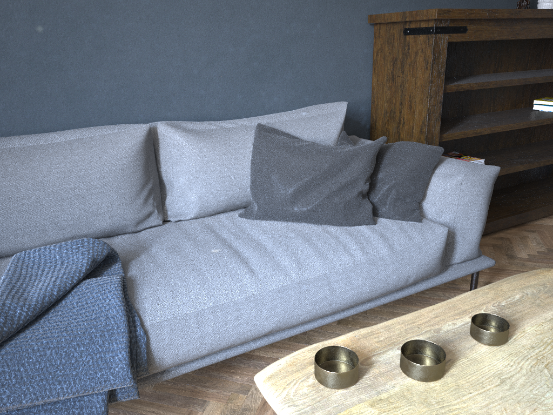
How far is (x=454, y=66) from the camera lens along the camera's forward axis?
270cm

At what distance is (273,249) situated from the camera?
1.59 metres

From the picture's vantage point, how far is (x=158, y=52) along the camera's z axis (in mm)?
1954

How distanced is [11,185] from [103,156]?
0.29 m

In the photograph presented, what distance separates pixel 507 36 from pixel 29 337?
2344 millimetres

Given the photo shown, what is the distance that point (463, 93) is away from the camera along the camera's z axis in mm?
2790

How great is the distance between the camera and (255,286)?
1.43m

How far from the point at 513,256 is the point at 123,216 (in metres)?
1.90

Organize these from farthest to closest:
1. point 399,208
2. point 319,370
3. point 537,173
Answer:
point 537,173 → point 399,208 → point 319,370

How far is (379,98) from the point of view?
246cm

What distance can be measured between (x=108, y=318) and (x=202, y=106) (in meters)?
1.16

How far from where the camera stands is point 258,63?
7.14 ft

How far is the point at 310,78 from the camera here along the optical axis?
2.33 m

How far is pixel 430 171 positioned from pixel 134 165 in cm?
109

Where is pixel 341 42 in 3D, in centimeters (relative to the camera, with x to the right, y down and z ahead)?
(32, -85, 235)

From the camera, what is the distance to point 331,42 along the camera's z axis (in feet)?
7.63

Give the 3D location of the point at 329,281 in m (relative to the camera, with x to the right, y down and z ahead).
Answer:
(0.17, 0.21, 1.51)

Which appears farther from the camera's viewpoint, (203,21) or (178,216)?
(203,21)

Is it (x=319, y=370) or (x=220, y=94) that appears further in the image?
(x=220, y=94)

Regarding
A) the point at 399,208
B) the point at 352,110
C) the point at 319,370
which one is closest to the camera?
the point at 319,370

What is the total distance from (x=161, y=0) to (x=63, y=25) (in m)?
0.39

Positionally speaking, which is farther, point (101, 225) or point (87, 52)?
point (87, 52)

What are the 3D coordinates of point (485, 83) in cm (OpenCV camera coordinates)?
(103, -65, 236)
